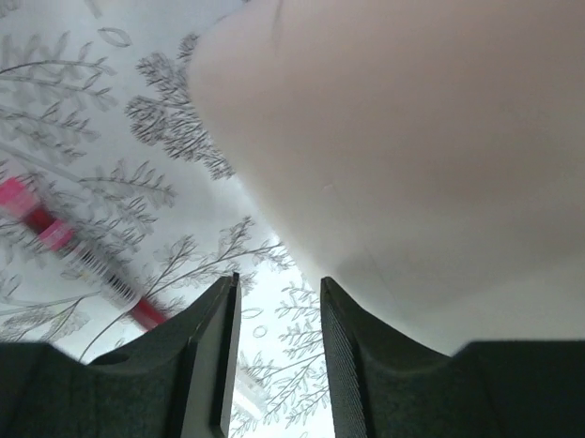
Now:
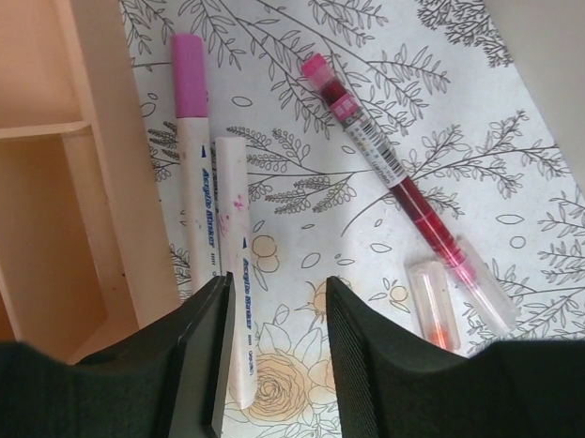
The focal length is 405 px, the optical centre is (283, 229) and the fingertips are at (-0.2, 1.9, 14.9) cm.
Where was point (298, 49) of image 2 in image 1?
out of view
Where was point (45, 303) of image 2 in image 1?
out of view
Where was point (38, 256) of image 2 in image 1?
out of view
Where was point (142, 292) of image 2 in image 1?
out of view
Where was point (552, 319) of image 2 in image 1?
[297, 388]
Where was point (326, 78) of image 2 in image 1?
[27, 204]
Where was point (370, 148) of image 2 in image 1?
[92, 279]
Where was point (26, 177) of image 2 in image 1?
out of view
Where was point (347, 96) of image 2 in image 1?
[58, 223]
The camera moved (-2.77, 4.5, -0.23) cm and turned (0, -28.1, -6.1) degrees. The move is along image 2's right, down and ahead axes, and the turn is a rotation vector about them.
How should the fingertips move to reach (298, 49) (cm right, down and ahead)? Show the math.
In image 1: out of view, so can't triangulate
Depth by eye ~ 15.7 cm
Right of the camera = (x - centre x) * depth / focal length = (298 - 283) * 15.7 / 405 = 0.6 cm
Down from the camera = (y - centre y) * depth / focal length = (49 - 229) * 15.7 / 405 = -7.0 cm
Offset = (right, down, depth) - fingertips = (0.6, -7.0, 15.7) - (-0.2, 1.9, 14.9) = (0.8, -8.9, 0.8) cm
Is that point where the fingertips would close? no
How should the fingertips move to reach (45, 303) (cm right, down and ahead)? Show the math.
In image 1: out of view, so can't triangulate
Depth by eye ~ 13.8 cm
Right of the camera = (x - centre x) * depth / focal length = (45 - 283) * 13.8 / 405 = -8.1 cm
Down from the camera = (y - centre y) * depth / focal length = (303 - 229) * 13.8 / 405 = 2.5 cm
Offset = (right, down, depth) - fingertips = (-8.1, 2.5, 13.8) - (-0.2, 1.9, 14.9) = (-7.9, 0.6, -1.1) cm
Is that point where the fingertips would close? no
